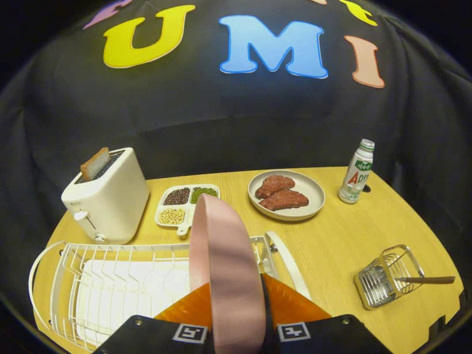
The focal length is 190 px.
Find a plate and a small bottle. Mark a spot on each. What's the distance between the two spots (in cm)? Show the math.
Plate: pixel (306, 187), depth ≈ 51.0 cm
Small bottle: pixel (360, 164), depth ≈ 38.5 cm
Gap across the image ≈ 11.9 cm
Depth gap = 51.0 − 38.5 = 12.5 cm
Distance = √(gap across the image² + depth gap²) = √(11.9² + 12.5²) = 17.3 cm
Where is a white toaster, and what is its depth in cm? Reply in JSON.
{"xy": [105, 200], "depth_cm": 27.0}
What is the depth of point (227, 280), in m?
0.087
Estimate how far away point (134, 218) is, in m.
0.368
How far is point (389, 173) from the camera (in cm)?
75.9
